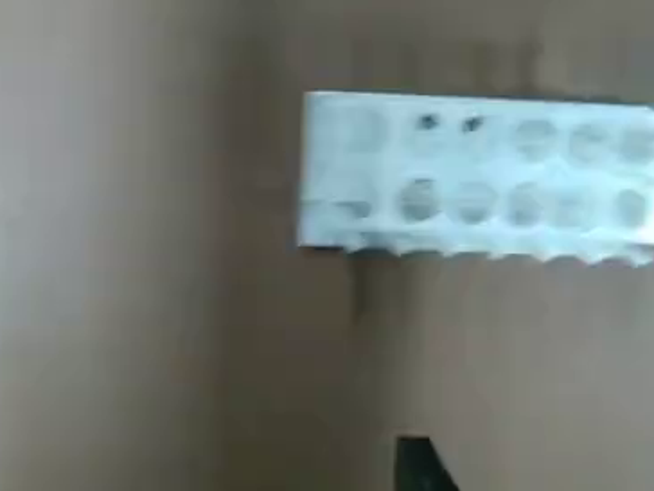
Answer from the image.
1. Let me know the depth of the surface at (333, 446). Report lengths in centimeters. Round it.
51
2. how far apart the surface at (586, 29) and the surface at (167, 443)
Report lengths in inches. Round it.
16
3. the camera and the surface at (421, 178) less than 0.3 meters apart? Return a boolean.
false
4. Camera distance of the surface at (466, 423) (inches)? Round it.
20
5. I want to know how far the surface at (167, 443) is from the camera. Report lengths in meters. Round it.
0.49
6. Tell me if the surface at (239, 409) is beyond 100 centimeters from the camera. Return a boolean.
false
